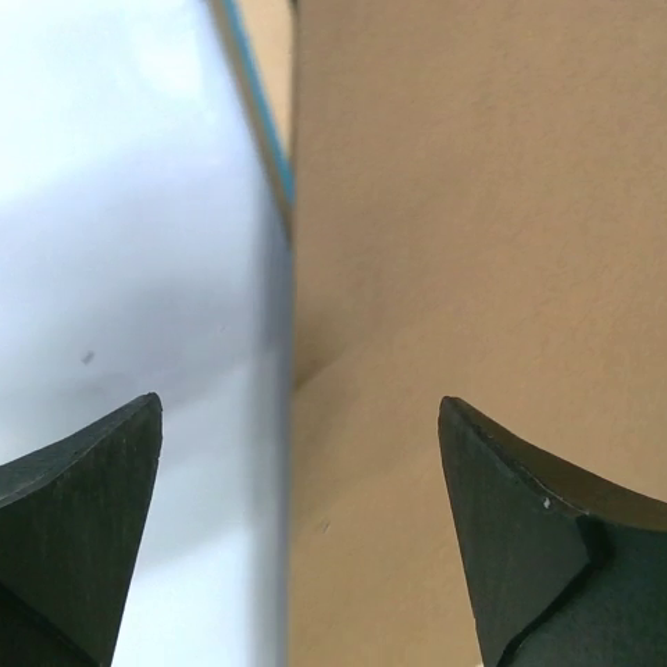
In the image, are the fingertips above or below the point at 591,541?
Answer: The fingertips appear above the point at 591,541 in the image.
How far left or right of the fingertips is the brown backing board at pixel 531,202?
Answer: That's 8.5cm to the right.
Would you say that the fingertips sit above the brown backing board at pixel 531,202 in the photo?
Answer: No.
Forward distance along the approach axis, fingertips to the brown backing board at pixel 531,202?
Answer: 9.0cm in the pointing direction.
